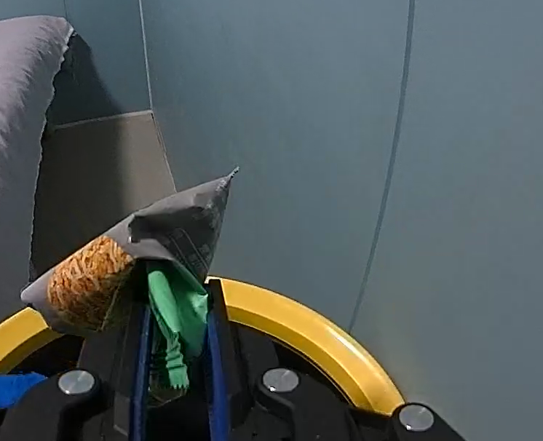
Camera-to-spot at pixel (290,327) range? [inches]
Somewhere near 11.0 inches.

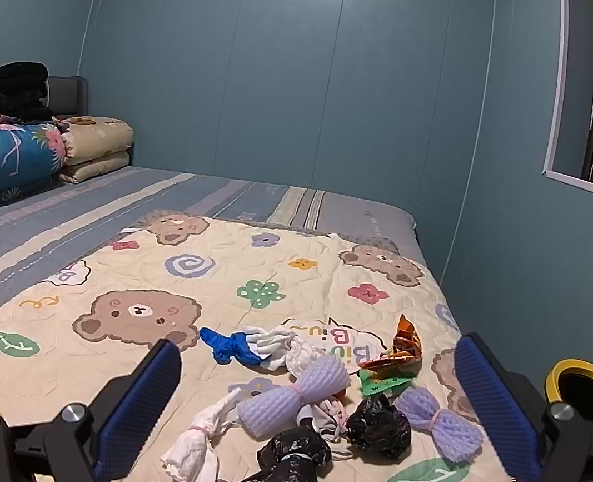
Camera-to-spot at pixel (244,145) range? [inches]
Somewhere near 76.3 inches.

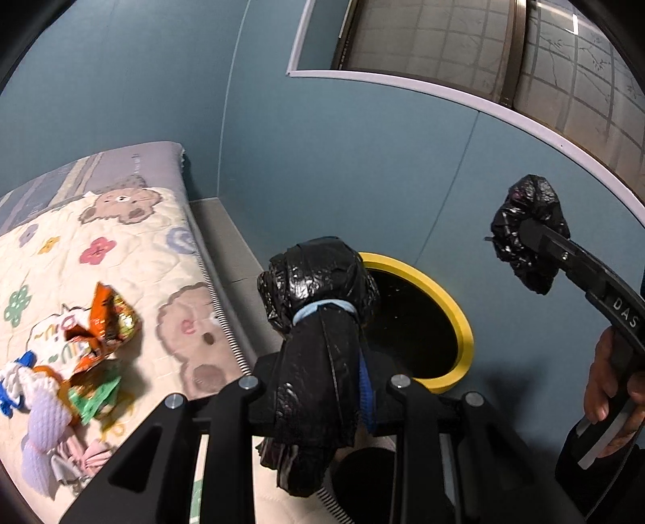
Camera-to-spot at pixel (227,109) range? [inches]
Somewhere near 47.8 inches.

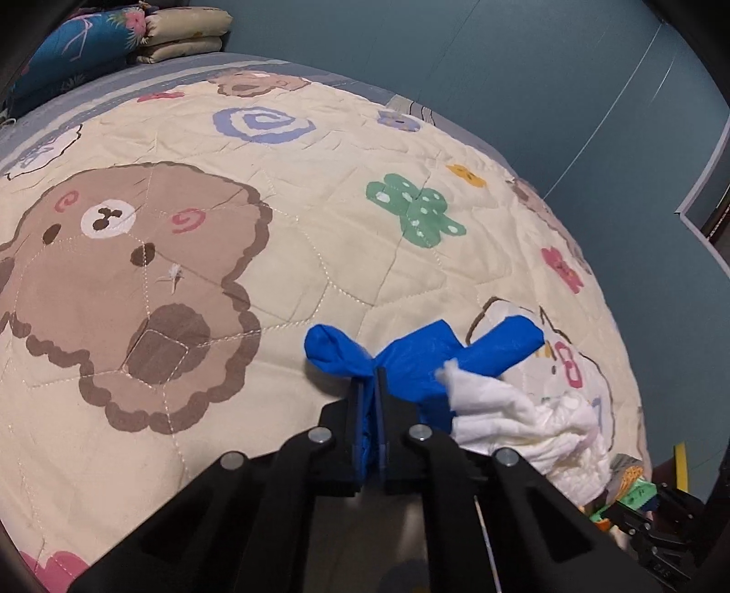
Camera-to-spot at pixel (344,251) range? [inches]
Somewhere near 6.7 inches.

